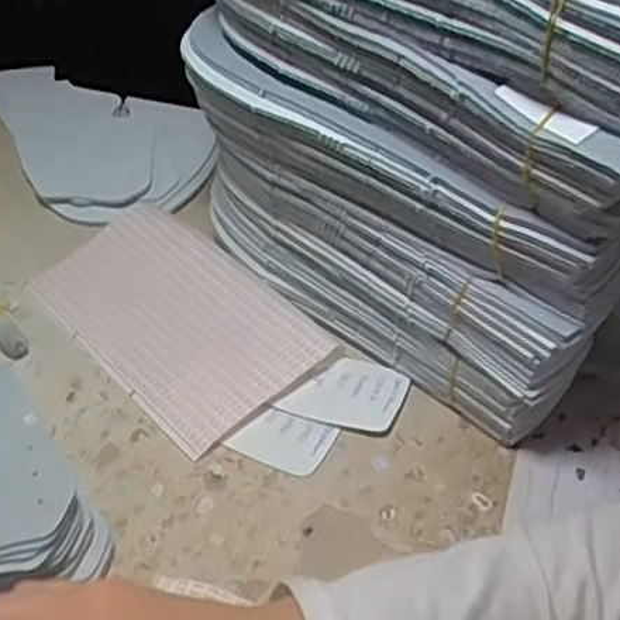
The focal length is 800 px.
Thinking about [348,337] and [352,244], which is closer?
[352,244]

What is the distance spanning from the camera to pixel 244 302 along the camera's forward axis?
1.706ft

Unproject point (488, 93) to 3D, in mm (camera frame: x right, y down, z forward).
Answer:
(70, -85, 317)

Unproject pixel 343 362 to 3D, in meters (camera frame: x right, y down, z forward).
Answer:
(0.020, 0.032, 0.490)

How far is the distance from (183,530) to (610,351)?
25.9 centimetres

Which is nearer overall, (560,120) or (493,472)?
(560,120)

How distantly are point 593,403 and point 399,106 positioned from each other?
0.216m

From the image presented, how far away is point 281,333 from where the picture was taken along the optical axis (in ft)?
1.628

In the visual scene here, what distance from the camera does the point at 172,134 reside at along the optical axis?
0.653 metres

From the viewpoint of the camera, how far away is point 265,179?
0.472 m

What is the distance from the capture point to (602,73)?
0.904 ft

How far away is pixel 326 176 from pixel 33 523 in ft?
0.738

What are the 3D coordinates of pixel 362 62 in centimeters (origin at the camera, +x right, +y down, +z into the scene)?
(2.4, -11.3, 36.6)

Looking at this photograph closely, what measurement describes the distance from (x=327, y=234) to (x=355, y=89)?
103 mm

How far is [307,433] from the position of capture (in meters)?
0.455

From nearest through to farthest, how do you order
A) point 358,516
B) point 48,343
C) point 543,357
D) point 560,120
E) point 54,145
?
point 560,120 → point 543,357 → point 358,516 → point 48,343 → point 54,145

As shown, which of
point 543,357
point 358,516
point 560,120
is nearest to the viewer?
point 560,120

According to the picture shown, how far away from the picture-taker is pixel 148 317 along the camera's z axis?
527 millimetres

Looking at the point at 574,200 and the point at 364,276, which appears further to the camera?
the point at 364,276

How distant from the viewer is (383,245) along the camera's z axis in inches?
16.93

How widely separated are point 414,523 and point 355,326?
0.422 feet

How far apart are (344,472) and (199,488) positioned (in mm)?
79

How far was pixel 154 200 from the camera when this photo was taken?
613 millimetres
